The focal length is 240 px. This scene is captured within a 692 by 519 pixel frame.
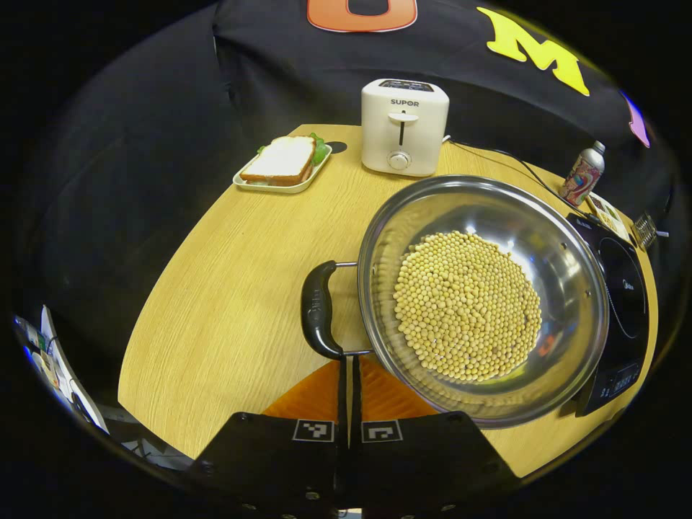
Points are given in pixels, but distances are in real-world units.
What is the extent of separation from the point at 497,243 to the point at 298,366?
0.256 meters

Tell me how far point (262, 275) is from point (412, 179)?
26.1 cm

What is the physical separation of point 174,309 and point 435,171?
40.8cm

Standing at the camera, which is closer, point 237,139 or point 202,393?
point 202,393

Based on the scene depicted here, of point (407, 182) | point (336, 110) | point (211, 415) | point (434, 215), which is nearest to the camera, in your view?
point (211, 415)

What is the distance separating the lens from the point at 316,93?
45.3 centimetres

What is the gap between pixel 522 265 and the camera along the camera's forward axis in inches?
8.37

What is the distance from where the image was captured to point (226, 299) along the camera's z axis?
0.209m

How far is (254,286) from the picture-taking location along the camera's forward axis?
217mm

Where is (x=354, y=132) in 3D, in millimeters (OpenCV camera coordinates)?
(15, -309, 428)

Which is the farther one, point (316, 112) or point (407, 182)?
point (316, 112)

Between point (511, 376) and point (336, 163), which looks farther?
point (336, 163)

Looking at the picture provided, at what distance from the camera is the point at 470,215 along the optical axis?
23.1cm

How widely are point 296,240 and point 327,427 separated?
21.7 centimetres

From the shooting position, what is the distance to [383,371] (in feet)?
0.375

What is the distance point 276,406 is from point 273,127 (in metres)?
0.723

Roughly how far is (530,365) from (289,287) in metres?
0.258

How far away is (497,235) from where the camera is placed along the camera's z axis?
229 millimetres

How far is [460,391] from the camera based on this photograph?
146mm

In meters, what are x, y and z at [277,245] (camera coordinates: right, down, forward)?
(-0.076, -0.018, 0.248)

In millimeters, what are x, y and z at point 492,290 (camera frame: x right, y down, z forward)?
(153, 36, 205)

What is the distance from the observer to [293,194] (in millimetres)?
303

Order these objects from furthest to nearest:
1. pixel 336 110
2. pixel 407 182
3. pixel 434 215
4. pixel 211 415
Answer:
pixel 336 110, pixel 407 182, pixel 434 215, pixel 211 415
